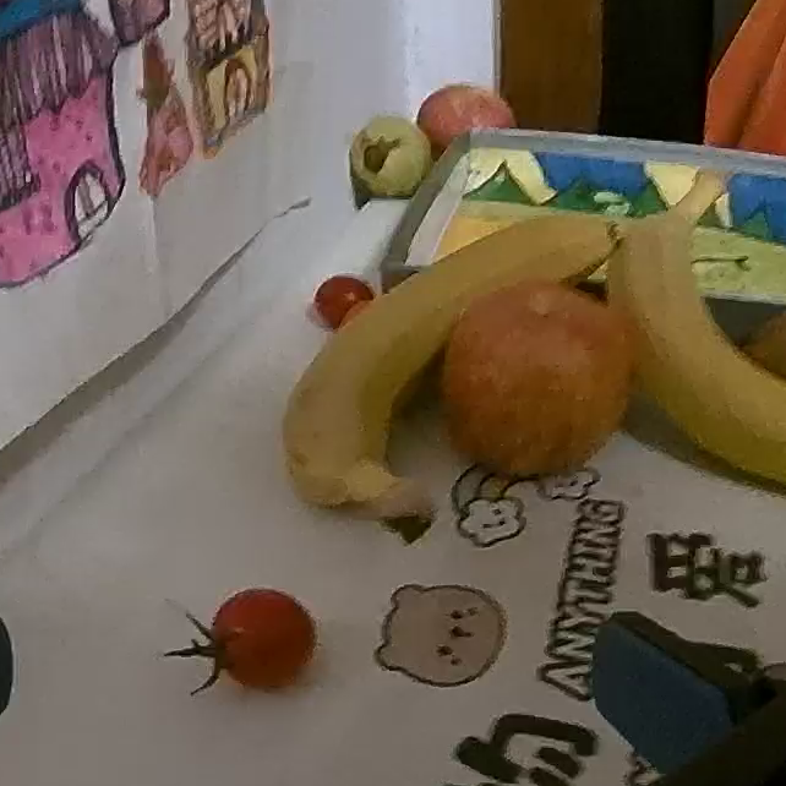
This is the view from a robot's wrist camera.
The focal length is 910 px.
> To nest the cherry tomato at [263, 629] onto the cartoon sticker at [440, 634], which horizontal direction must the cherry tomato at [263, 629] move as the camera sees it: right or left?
Right.
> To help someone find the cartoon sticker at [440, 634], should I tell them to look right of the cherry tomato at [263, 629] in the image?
Yes.
